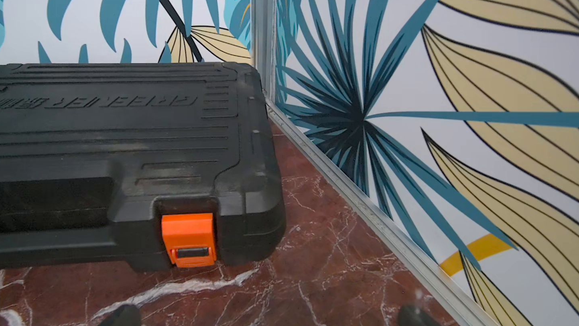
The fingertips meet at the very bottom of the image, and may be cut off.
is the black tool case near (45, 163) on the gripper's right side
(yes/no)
No

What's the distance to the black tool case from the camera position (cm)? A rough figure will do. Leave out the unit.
22

